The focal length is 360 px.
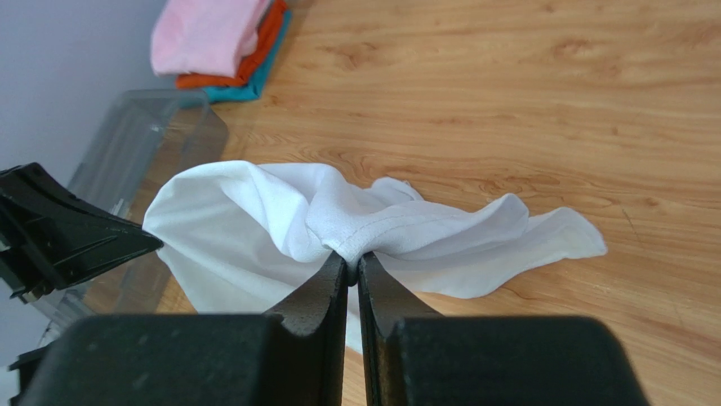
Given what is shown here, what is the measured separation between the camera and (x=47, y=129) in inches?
25.63

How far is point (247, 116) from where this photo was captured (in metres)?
0.66

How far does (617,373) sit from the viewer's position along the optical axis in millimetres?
30

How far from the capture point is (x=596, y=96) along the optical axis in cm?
39.8

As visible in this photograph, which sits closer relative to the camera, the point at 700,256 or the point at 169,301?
the point at 700,256

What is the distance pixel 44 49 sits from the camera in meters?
0.62

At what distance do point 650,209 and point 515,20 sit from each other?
0.29 meters

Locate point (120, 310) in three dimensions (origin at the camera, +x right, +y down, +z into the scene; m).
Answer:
(-0.414, 0.190, 0.631)

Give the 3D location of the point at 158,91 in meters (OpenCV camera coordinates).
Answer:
(-0.378, -0.210, 0.687)

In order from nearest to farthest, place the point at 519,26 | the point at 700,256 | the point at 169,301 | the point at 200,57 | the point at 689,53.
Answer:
1. the point at 700,256
2. the point at 689,53
3. the point at 519,26
4. the point at 169,301
5. the point at 200,57

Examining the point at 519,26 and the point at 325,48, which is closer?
the point at 519,26

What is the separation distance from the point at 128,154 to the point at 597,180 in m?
0.82

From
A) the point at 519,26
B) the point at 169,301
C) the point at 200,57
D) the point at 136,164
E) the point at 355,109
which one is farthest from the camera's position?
the point at 136,164

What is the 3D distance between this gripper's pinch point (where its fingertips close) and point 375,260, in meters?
0.03

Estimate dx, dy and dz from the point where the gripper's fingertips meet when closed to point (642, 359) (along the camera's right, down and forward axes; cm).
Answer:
(24.5, 11.7, 15.6)

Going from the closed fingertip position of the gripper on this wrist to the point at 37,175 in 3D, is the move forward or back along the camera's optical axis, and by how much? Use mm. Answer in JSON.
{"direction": "forward", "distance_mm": 147}

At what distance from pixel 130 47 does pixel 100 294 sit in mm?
490

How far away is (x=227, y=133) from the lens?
65.7 centimetres

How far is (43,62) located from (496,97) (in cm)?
75.0

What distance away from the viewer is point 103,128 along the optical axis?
71.8 cm

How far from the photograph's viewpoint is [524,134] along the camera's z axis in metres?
0.42

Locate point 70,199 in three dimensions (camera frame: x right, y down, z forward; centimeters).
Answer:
(-23.9, -0.2, 30.0)

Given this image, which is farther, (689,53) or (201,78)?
(201,78)

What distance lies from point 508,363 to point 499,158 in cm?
42.8

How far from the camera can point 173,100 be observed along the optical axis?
0.69 m

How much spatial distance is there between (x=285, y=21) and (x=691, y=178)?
659 millimetres

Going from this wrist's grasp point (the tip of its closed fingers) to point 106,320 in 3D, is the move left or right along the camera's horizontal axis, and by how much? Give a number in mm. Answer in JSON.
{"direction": "left", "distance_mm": 22}
